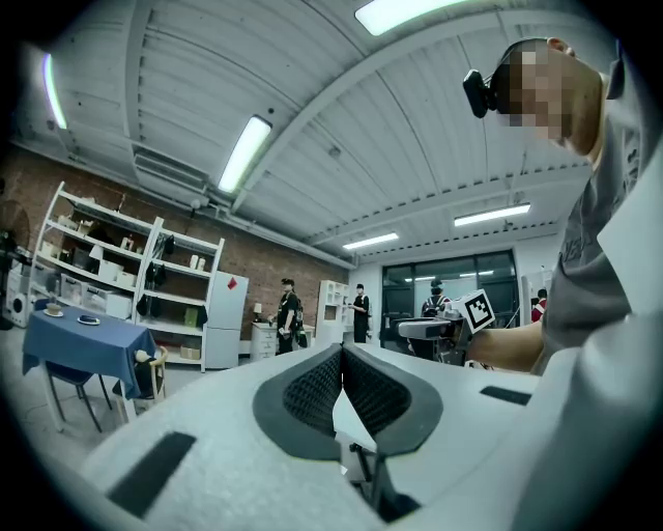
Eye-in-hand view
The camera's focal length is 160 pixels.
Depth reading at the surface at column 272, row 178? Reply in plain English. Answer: 2.06 meters from the camera.
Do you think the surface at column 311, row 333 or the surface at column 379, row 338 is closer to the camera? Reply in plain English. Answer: the surface at column 311, row 333
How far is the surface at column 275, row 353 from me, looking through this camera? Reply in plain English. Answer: It's about 2.56 meters away.
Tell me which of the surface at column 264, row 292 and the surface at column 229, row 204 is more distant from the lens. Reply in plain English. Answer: the surface at column 264, row 292
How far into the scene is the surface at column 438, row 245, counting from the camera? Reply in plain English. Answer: Close to 3.59 meters.
